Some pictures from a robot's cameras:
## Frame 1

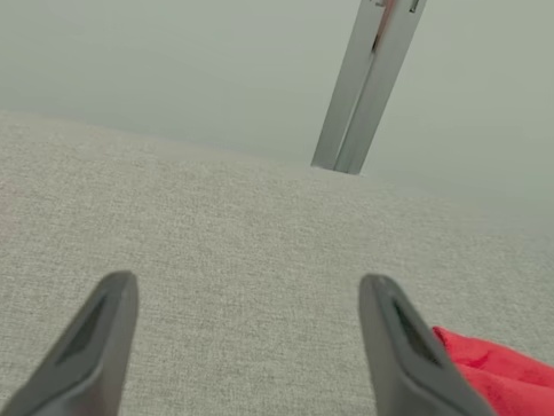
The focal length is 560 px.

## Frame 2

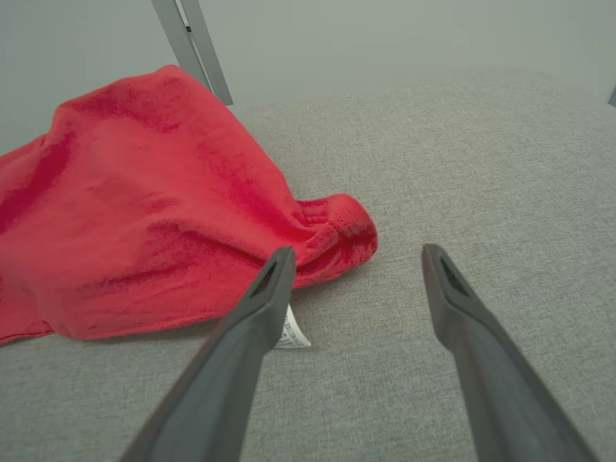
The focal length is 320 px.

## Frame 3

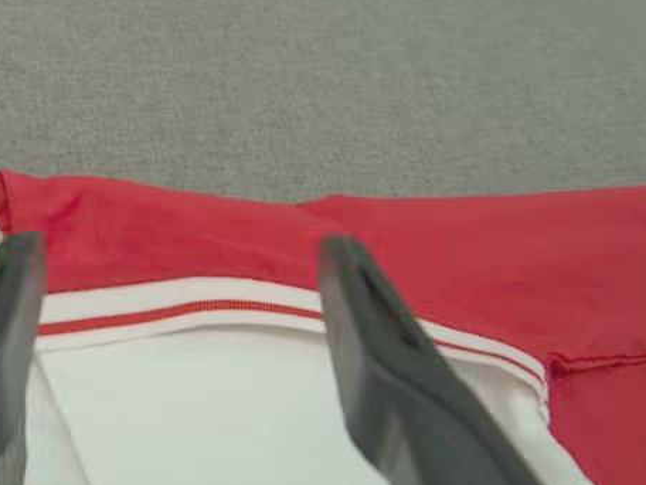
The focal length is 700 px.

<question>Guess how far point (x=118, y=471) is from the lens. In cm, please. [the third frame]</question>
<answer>18 centimeters</answer>
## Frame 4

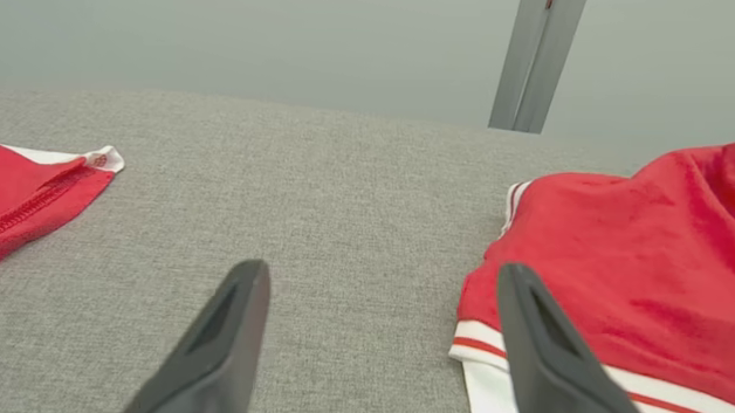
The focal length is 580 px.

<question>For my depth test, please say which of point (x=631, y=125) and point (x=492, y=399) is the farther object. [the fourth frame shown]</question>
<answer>point (x=631, y=125)</answer>
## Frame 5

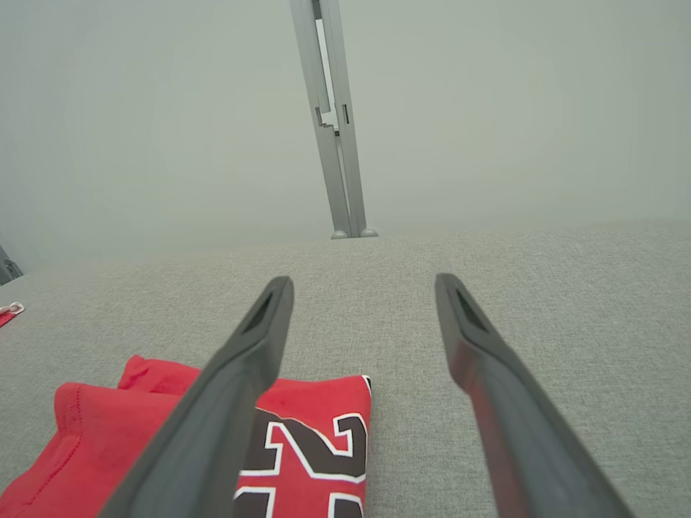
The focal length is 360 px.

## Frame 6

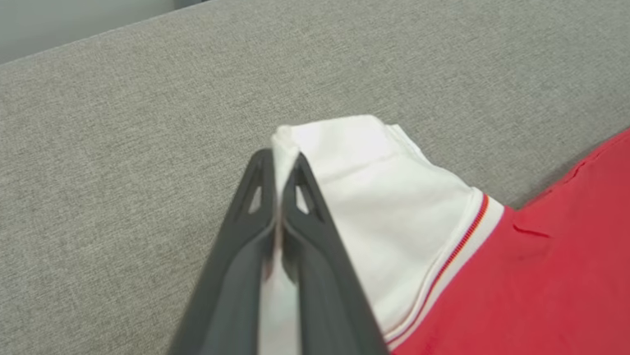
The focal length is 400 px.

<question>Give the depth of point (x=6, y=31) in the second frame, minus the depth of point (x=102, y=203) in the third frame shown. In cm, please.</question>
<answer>39 centimeters</answer>
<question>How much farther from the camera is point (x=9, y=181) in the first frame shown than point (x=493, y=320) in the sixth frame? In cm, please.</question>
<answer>14 centimeters</answer>
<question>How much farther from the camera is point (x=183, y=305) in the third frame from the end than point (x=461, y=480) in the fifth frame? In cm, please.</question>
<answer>4 centimeters</answer>
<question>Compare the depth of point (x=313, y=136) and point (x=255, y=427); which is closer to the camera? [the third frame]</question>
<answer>point (x=255, y=427)</answer>
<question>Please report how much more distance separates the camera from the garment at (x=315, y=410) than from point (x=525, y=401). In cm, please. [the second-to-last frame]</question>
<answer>15 centimeters</answer>
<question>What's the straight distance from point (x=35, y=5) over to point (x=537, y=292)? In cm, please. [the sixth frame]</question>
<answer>58 centimeters</answer>
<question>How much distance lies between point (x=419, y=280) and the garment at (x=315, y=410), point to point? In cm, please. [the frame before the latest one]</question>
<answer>19 centimeters</answer>
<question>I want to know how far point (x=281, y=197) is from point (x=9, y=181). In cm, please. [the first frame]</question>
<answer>19 centimeters</answer>
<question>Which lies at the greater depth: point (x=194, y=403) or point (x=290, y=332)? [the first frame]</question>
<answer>point (x=290, y=332)</answer>
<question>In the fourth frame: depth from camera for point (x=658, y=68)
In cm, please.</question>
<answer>73 centimeters</answer>
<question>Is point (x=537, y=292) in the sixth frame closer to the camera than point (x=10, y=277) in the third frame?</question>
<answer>no</answer>
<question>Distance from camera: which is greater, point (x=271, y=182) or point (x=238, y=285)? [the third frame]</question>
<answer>point (x=271, y=182)</answer>
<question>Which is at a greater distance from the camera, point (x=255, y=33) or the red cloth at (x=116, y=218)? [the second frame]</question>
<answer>point (x=255, y=33)</answer>
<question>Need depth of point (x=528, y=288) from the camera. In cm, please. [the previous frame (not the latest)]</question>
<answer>33 centimeters</answer>
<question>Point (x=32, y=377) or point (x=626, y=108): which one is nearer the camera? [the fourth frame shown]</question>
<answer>point (x=32, y=377)</answer>
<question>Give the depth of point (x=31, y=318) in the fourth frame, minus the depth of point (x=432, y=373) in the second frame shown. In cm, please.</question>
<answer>7 centimeters</answer>
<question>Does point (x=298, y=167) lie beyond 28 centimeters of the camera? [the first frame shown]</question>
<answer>yes</answer>
